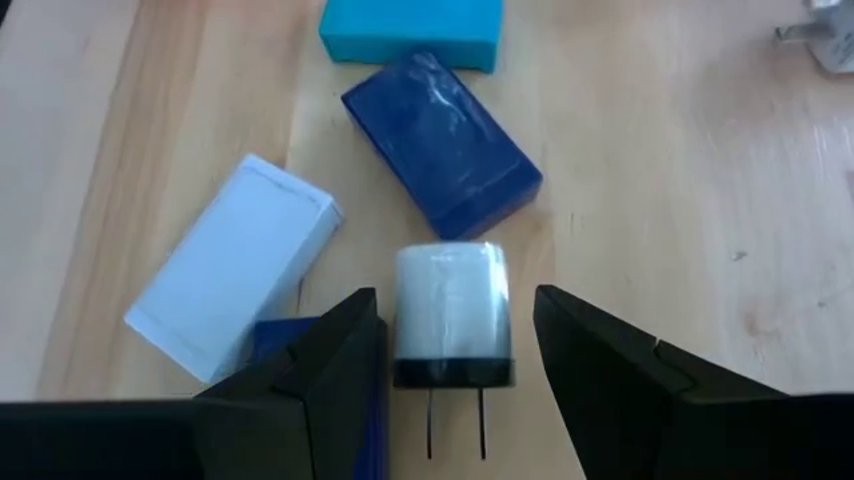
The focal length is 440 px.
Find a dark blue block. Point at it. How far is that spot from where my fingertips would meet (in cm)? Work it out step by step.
Where the fingertips would meet: at (468, 311), depth ≈ 10.9 cm
Dark blue block: at (470, 178), depth ≈ 12.5 cm
Forward = object depth − fingertip depth = 12.5 − 10.9 = 1.6 cm
Right of the fingertips ≈ 0.2 cm
Down from the fingertips ≈ -3.5 cm
Total distance = √(forward² + right² + down²) = √(1.6² + 0.2² + (-3.5)²) = 3.9 cm
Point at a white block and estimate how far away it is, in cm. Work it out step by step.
Position in the image: (220, 287)
Edge pixels: (169, 356), (302, 181)
Size in the image = √((302 − 169)² + (356 − 181)²) = 220 px
Actual size ≈ 6.1 cm
Depth = focal length × actual size / size in the image = 440 × 6.1 / 220 = 12.2 cm
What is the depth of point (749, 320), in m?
0.121
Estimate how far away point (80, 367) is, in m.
0.137
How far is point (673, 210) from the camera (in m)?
0.133
